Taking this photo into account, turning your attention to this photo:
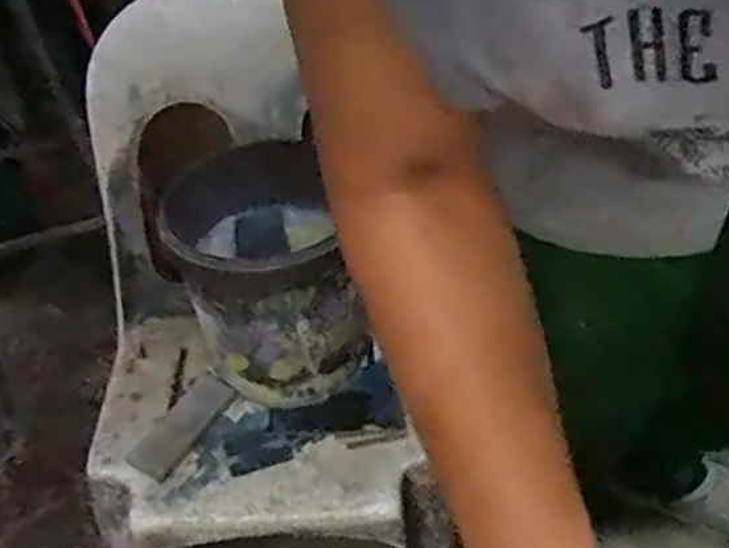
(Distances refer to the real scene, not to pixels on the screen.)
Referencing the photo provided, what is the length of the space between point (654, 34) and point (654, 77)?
0.052 ft

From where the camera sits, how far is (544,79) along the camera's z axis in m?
0.259

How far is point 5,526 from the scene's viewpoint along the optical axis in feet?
4.048

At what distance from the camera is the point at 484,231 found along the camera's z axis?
378 millimetres

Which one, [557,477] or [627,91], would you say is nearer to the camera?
[627,91]

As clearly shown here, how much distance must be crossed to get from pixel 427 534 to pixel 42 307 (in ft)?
3.754

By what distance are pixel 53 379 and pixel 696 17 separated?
5.371 ft

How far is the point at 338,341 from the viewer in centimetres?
83.6

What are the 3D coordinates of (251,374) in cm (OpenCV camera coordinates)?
(-12.9, 11.5, 84.0)

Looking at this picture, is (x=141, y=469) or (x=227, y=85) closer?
(x=141, y=469)

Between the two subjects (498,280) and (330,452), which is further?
(330,452)

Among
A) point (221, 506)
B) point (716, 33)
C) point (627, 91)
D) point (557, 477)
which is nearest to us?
point (716, 33)

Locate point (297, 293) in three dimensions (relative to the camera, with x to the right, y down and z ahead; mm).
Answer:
(-69, 20, 754)

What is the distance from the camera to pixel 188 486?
79.2 centimetres

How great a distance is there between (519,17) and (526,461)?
0.223 m

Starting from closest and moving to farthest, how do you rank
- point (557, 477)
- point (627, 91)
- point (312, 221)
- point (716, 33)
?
point (716, 33)
point (627, 91)
point (557, 477)
point (312, 221)

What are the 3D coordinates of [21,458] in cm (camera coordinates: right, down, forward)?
(-61.4, 33.1, 131.7)

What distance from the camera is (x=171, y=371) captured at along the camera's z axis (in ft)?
3.025

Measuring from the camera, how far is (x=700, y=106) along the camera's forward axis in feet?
0.825

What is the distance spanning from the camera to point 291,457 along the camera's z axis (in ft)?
2.719

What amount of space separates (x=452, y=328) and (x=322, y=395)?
0.544m

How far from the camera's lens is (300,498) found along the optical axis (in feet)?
2.558

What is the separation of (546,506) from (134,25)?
75.2 centimetres
